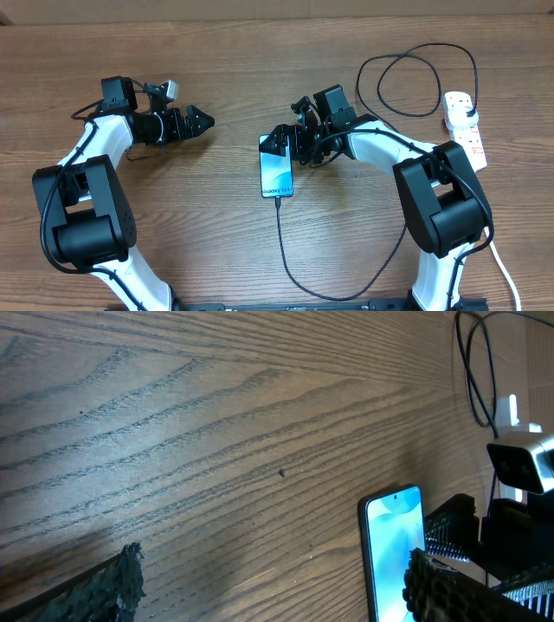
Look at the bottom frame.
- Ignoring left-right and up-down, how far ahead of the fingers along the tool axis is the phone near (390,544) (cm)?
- 11 centimetres
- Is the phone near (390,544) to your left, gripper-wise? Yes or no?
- No
